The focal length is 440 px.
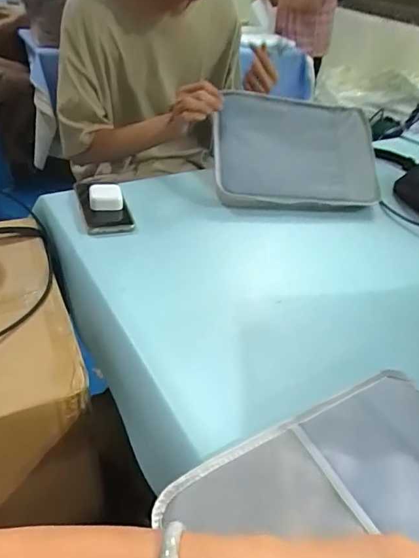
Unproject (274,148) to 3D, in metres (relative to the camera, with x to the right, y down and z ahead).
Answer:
(0.120, -0.241, 0.818)

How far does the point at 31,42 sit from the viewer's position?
57.94 inches

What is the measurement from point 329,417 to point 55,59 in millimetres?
1402

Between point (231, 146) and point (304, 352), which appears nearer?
point (304, 352)

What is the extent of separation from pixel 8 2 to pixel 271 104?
1194 mm

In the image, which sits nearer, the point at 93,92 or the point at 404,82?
the point at 93,92

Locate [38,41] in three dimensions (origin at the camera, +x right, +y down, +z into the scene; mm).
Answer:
(-555, -774, 1445)

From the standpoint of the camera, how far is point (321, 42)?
1974 millimetres

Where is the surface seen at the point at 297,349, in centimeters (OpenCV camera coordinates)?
(11.0, 8.8, 55.5)

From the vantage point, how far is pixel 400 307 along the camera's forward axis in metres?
0.588

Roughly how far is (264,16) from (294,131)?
4.746 feet

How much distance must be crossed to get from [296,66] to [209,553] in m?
1.959

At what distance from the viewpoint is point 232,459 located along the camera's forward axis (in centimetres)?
40.2

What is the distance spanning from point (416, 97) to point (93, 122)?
185.9 cm

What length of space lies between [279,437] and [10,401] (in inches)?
11.37

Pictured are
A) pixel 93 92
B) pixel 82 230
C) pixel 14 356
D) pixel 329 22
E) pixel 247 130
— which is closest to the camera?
pixel 14 356

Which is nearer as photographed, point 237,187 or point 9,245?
point 9,245

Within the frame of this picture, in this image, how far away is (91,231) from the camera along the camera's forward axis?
2.265ft

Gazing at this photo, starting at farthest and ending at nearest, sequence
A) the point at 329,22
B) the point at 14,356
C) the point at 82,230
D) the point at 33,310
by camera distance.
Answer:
the point at 329,22, the point at 82,230, the point at 33,310, the point at 14,356

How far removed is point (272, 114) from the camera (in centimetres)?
80.7

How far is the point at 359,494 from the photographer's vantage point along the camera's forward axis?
1.265 feet

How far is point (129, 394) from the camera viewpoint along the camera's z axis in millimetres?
518

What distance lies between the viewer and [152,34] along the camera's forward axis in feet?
2.924
